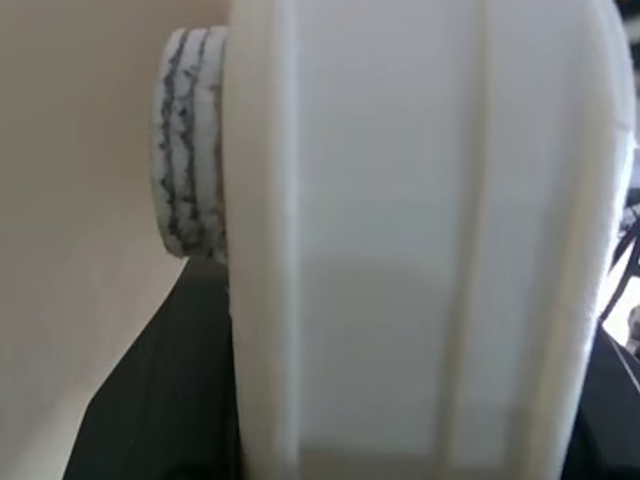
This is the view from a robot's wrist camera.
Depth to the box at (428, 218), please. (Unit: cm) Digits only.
5.6
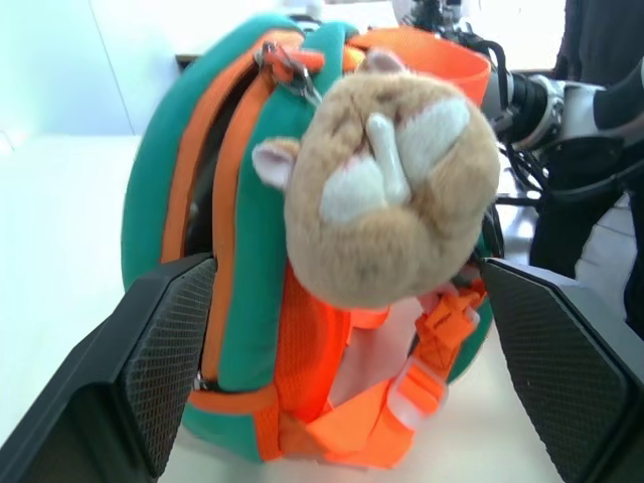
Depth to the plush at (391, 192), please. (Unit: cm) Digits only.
11.2
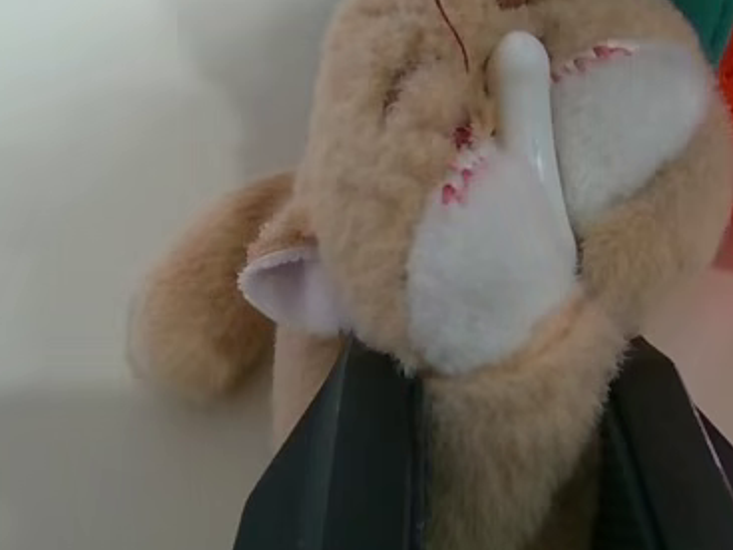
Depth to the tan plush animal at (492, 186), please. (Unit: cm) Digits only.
7.3
